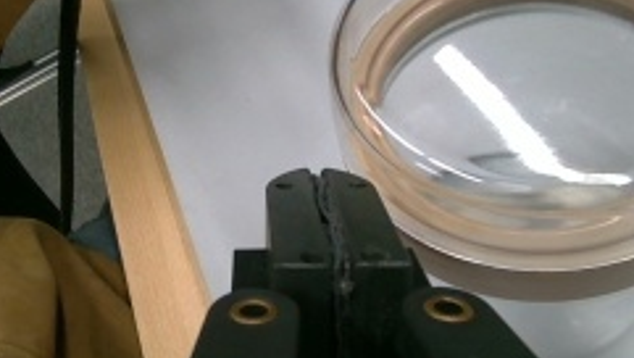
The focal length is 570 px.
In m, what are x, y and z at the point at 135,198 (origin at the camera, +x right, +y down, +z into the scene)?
(-0.086, 0.009, 0.265)

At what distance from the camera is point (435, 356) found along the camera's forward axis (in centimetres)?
6.2

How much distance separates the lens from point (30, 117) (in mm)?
1238

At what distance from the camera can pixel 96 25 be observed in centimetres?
32.2

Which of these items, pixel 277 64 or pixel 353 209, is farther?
pixel 277 64

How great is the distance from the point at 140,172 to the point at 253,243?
3.26 inches

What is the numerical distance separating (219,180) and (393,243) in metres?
0.17

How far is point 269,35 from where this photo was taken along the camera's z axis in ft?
0.90

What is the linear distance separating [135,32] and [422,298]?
0.27 m

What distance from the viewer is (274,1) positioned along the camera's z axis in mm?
284

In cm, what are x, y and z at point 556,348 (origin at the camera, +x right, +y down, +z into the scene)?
(7.2, 5.2, 18.1)

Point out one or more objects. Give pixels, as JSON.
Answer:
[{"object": "lid", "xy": [559, 85]}]

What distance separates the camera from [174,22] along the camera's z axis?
29.4cm

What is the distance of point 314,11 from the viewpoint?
27.3 cm

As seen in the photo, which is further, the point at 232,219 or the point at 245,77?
the point at 245,77

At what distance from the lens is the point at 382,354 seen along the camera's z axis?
3.06 inches

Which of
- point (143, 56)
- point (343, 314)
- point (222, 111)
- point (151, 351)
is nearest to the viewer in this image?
point (343, 314)

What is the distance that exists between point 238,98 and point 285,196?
0.17 metres
